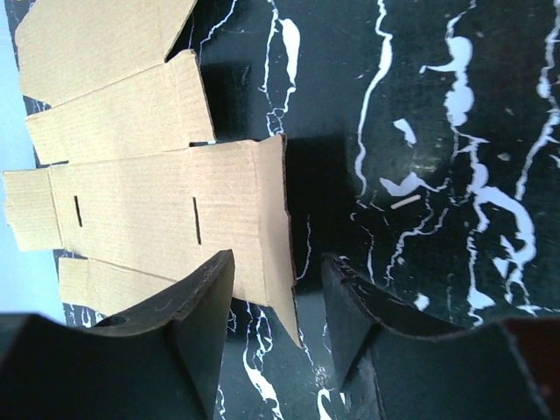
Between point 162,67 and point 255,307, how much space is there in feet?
0.487

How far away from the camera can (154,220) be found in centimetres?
24.2

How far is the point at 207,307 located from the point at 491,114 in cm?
10.8

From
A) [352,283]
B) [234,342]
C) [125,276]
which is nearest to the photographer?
[352,283]

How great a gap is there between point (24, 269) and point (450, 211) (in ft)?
1.523

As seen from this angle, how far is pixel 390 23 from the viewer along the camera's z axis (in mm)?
123

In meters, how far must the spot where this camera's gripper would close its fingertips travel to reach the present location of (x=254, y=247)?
0.037

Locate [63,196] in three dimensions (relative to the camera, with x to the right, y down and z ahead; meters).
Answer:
(-0.215, -0.017, 0.333)

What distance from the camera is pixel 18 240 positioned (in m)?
0.359

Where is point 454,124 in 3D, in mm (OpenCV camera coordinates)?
(60, -31, 117)

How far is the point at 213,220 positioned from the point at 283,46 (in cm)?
10.1

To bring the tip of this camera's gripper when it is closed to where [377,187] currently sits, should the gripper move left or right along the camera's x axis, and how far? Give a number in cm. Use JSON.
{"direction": "right", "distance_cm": 4.1}

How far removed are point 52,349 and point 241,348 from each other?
0.189m

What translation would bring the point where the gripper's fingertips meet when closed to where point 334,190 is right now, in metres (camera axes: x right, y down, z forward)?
(0.025, -0.029, 0.002)

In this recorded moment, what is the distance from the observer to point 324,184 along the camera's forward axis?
154 millimetres

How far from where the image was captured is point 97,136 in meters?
0.265

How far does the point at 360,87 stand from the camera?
0.135 m

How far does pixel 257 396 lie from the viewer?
0.214 metres

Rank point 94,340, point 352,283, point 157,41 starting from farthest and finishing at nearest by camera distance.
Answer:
point 157,41
point 352,283
point 94,340

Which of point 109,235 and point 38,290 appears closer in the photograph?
point 109,235

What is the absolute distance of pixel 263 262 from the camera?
181 mm

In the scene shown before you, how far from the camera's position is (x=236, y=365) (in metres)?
0.221

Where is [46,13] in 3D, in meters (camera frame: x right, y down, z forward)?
(-0.192, -0.164, 0.277)

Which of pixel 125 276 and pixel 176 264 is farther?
pixel 125 276

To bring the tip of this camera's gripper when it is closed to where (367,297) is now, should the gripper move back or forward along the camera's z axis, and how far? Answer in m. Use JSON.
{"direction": "back", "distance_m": 0.058}

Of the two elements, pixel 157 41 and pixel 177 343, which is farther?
pixel 157 41

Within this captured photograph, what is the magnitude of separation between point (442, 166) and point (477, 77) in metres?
0.031
